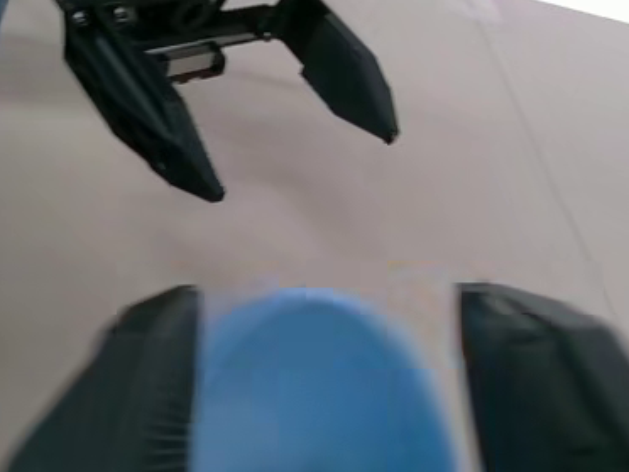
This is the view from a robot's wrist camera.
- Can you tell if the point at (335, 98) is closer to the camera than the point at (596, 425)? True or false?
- false
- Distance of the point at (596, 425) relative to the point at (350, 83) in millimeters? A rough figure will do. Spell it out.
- two hundred seventeen millimetres
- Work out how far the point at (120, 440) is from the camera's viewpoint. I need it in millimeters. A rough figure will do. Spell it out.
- sixty-three millimetres
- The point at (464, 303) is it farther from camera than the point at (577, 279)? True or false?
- false
